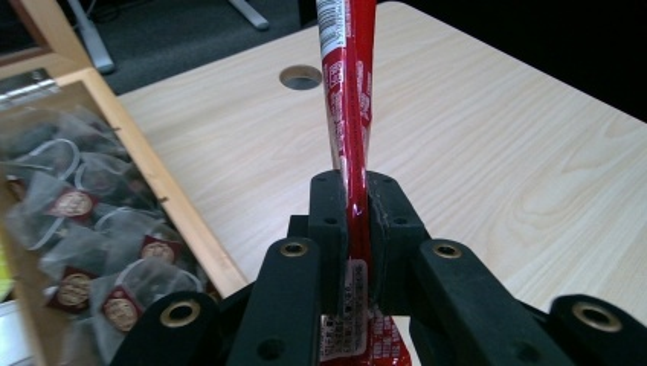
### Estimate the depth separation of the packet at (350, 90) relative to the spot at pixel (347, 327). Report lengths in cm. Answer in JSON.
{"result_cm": 2.0}

